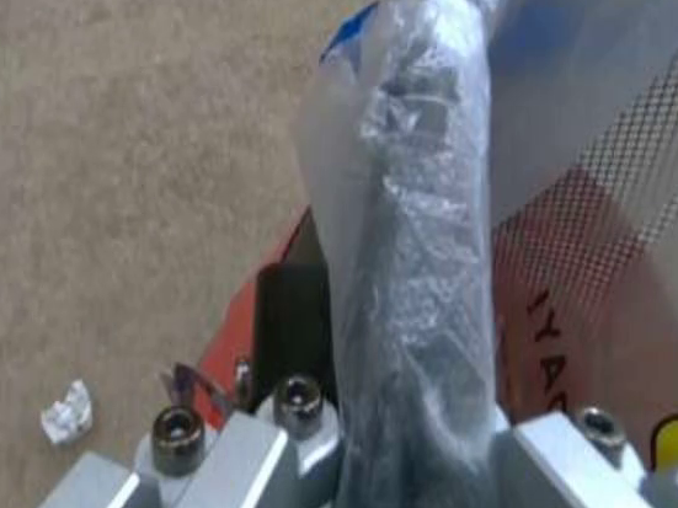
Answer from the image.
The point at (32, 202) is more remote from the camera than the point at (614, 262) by 21.0 cm.
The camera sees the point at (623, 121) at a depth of 19.8 cm.
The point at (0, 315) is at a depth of 39.7 cm.
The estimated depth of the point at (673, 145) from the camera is 19.9 cm.
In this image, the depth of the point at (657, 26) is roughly 16.1 cm.
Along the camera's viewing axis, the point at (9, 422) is 37.5 cm out.
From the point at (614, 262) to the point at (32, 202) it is 38.9 cm.
